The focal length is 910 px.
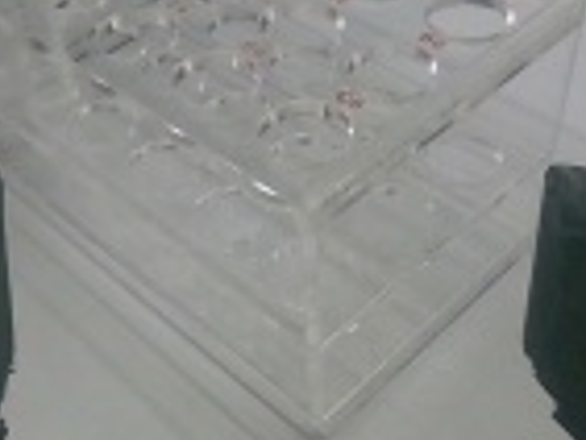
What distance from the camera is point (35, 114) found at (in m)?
0.226

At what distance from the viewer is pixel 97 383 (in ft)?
0.696

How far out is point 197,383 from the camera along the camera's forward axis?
0.211m

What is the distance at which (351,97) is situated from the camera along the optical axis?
0.171 metres

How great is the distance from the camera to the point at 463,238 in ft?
0.774

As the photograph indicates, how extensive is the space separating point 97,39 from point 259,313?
0.257 ft

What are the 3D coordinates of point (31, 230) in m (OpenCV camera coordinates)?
(-0.074, 0.003, 0.248)

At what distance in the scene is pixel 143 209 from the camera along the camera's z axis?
22.7 cm

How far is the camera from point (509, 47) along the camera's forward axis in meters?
0.180

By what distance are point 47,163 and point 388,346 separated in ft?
0.382

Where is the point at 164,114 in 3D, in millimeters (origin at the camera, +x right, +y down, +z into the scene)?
(-25, -20, 172)

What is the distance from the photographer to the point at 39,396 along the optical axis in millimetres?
210

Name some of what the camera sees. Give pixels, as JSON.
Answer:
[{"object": "clear rack", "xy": [326, 159]}]

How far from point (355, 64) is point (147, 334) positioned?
0.087 metres
